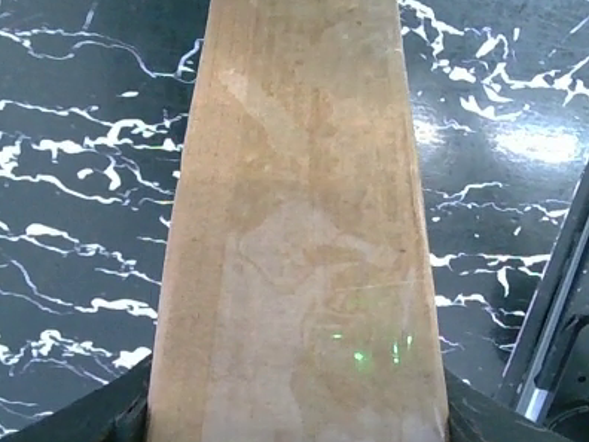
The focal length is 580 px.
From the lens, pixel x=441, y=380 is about 0.097 metres away.
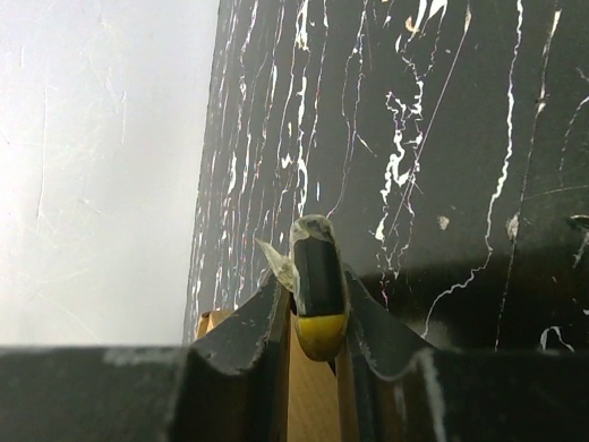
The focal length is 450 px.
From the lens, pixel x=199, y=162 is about 0.716 metres away.
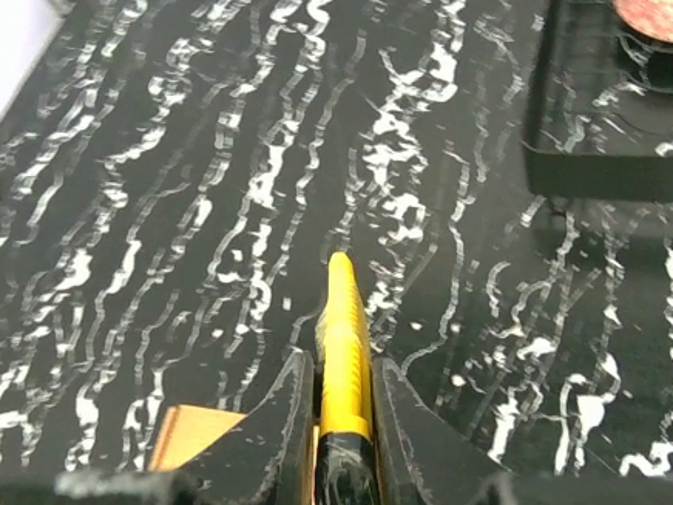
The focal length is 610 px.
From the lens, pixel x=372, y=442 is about 0.110 metres away.
